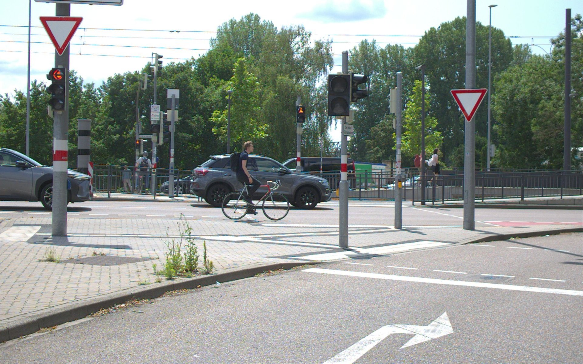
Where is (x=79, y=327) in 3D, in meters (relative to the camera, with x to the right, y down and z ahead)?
(-1.94, 1.37, 9.62)

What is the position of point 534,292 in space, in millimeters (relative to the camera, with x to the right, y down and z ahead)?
(3117, 1447, 13236)

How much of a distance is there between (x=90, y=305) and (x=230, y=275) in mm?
3316

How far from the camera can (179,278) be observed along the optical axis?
12.3 metres

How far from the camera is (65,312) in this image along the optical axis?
31.8ft

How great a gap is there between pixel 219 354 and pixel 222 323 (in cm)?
150

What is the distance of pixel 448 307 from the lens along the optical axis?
11.6 m

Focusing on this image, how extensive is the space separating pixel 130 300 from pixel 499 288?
17.2 feet

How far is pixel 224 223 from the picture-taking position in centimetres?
2336

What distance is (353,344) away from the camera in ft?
29.5

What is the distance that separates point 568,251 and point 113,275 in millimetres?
10371

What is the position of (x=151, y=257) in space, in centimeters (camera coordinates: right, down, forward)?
(-203, 115, 1522)

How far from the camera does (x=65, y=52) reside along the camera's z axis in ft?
64.6

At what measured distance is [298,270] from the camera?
583 inches

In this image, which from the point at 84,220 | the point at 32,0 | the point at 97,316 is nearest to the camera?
the point at 97,316

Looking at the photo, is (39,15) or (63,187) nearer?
(39,15)

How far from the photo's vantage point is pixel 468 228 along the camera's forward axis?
81.2 feet

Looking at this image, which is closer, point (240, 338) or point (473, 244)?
point (240, 338)

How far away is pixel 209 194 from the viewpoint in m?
30.2

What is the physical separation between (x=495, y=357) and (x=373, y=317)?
2.30 metres

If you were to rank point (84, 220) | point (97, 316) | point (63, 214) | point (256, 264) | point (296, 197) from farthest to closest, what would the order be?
point (296, 197) > point (63, 214) > point (84, 220) > point (256, 264) > point (97, 316)

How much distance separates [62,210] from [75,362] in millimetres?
19820

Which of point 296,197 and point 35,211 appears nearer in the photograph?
point 35,211
